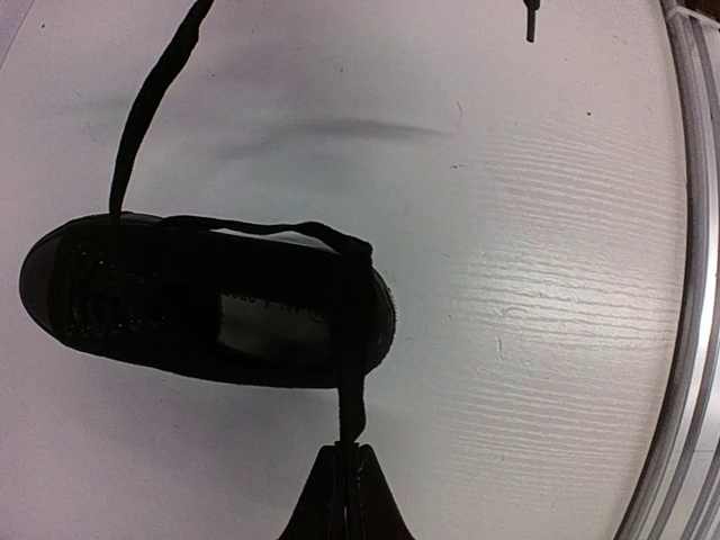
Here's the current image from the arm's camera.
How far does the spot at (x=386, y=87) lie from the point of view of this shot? 0.203 m
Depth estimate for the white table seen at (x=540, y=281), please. 0.179 m
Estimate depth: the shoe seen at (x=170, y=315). 0.162 m
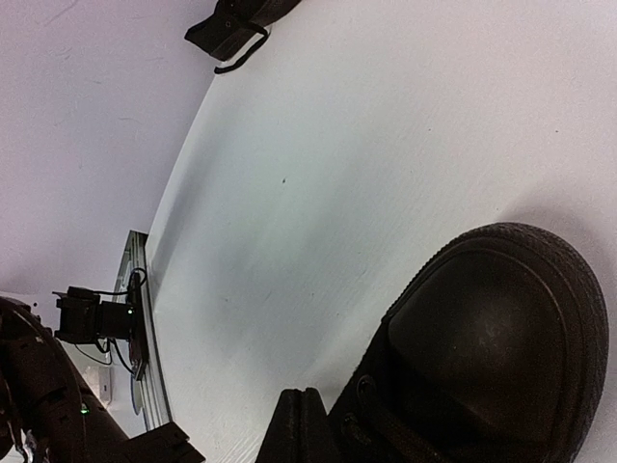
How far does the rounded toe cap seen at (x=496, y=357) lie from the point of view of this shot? 0.072 m
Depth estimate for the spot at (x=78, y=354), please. 0.700 m
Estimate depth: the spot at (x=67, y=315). 0.403 m
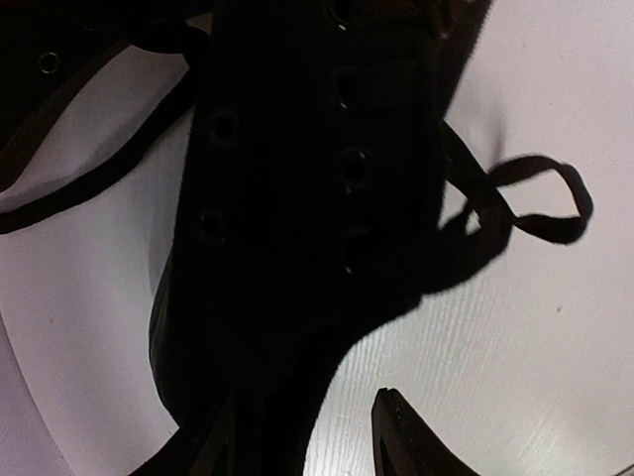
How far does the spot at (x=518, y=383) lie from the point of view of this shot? 0.174 m
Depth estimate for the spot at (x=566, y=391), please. 0.184 m
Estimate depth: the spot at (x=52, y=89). 0.086 m
